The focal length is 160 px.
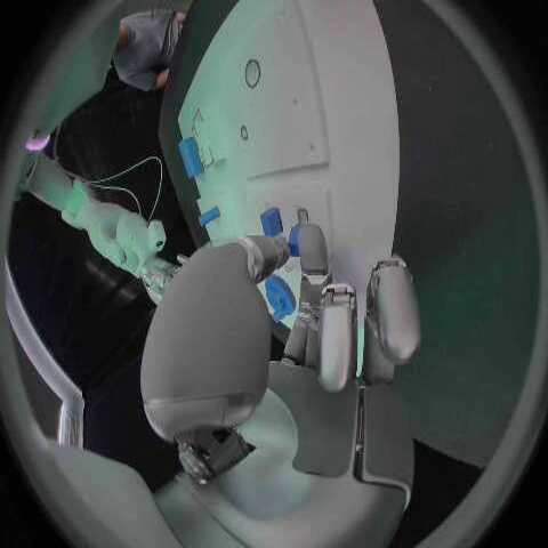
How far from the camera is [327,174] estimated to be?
0.111 m

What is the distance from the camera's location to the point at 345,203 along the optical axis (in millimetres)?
112

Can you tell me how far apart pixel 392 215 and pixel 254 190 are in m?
0.152

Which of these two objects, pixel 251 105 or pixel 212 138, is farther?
pixel 212 138

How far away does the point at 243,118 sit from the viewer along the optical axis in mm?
130

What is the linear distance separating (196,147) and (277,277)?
24.5cm

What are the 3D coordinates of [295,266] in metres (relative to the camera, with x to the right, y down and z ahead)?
(0.022, -0.008, 0.187)

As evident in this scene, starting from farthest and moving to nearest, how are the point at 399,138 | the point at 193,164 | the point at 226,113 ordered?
1. the point at 193,164
2. the point at 226,113
3. the point at 399,138

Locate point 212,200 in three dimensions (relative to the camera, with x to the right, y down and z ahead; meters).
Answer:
(-0.128, -0.120, 0.284)

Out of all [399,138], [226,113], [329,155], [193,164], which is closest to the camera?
[399,138]

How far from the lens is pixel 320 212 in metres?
0.126

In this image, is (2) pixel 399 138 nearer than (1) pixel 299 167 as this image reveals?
Yes

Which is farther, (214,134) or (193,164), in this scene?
(193,164)

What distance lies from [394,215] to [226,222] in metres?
0.260

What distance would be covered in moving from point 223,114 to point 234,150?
0.135 feet

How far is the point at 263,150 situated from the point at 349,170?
8.6 centimetres

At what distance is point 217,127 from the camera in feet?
0.532

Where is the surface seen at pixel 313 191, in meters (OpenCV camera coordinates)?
(0.031, -0.057, 0.122)

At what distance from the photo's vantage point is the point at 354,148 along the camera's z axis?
0.285 feet

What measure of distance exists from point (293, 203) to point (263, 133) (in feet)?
0.210

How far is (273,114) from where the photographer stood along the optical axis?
0.108 m

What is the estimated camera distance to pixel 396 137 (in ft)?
0.209

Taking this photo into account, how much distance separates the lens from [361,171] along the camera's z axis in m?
0.092
